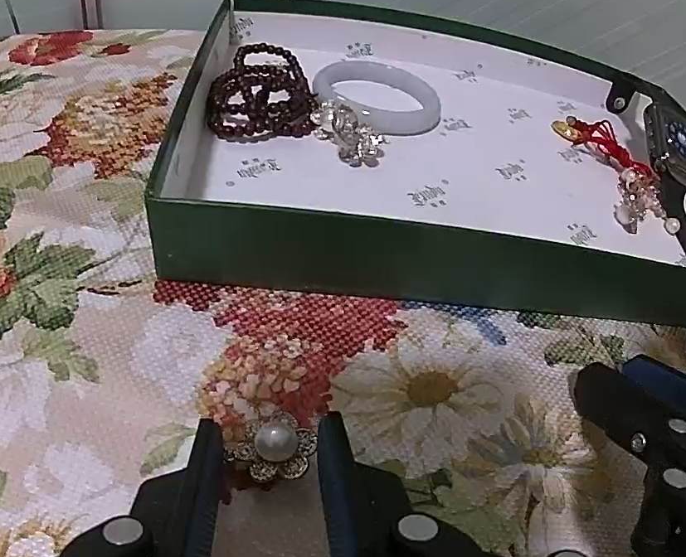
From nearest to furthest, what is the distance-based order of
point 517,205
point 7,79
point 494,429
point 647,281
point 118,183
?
point 494,429
point 647,281
point 118,183
point 517,205
point 7,79

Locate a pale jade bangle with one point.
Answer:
(377, 99)

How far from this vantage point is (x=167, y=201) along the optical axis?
13.4 centimetres

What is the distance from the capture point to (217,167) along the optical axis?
203 millimetres

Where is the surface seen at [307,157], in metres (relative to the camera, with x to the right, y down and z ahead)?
(-0.015, -0.053, 0.218)

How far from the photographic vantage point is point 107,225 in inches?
6.81

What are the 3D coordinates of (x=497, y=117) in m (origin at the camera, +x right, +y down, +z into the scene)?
(0.093, -0.095, 0.282)

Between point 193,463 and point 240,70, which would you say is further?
point 240,70

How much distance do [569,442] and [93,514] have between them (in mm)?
142

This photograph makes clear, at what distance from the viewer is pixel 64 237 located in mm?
166

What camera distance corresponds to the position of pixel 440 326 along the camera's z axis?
168 mm

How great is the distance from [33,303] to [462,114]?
23.7 cm

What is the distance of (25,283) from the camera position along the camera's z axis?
0.149m

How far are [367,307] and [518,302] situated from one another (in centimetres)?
5.5

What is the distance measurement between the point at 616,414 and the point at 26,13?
18.20 inches

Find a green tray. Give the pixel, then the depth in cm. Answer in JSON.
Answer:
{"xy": [473, 269], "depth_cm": 16.0}

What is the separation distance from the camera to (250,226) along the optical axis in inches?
5.64

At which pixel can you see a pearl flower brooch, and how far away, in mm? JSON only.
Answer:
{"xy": [275, 448], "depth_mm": 124}

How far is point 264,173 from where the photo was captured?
0.673ft

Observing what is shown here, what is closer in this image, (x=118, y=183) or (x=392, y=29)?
(x=118, y=183)
